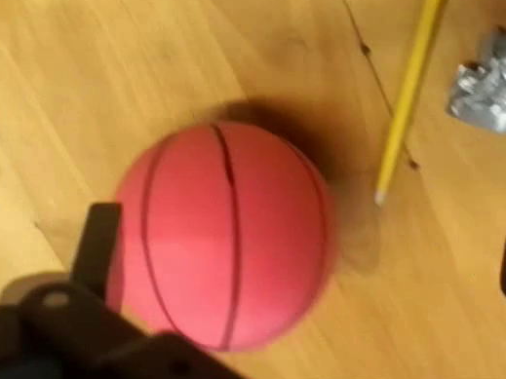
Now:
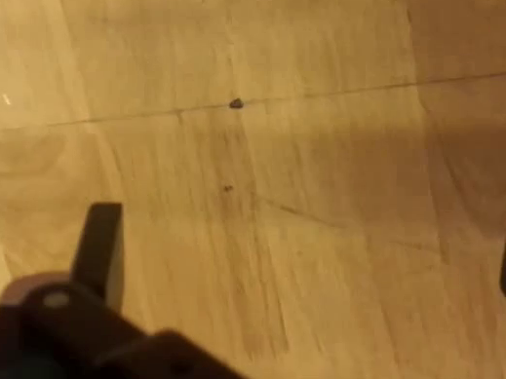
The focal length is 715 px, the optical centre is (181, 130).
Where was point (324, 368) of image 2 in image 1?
[296, 363]
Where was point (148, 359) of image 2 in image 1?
on the gripper
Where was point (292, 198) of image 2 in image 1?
hidden
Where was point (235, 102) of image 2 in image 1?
hidden
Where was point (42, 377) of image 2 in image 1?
on the gripper
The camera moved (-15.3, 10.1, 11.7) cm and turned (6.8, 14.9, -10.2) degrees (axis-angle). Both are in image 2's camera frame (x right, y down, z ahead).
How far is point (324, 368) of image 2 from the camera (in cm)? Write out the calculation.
Same point in image 1: (296, 363)
Lens distortion: small
With the camera's turn undone = (296, 363) rotated by (-6.8, -14.9, 10.2) degrees = (58, 462)
Disparity in x = 58 − 324 = -266 px
Pixels from centre = 58 − 181 = -123 px
Depth = (focal length × move right − pixels from centre × move ahead) ÷ disparity = (715 × (-15.3) − (-123) × 11.7) ÷ (-266) = (-10939.5 − (-1439.1)) ÷ (-266) = -9500.4 ÷ (-266) = 35.7 cm
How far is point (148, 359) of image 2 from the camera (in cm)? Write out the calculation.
Same point in image 1: it moves with the camera, so can't triangulate
Depth by eye ≈ 9.2 cm
